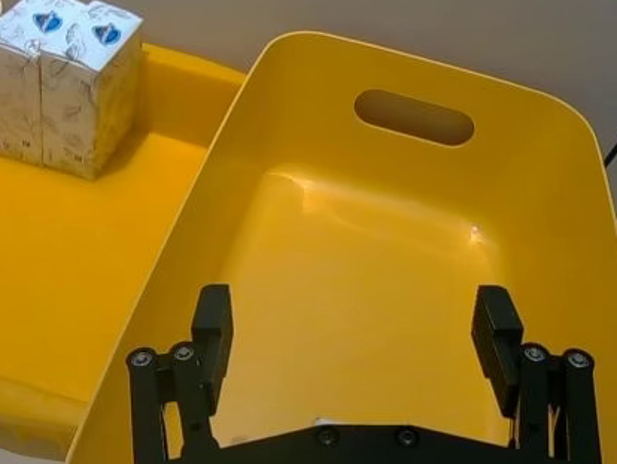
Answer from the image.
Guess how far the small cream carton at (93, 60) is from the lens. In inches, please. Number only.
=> 12.9
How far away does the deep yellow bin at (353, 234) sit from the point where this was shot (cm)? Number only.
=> 41.0
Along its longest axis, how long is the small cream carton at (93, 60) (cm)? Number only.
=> 11.3
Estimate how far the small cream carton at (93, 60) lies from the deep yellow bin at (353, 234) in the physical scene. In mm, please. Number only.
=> 202
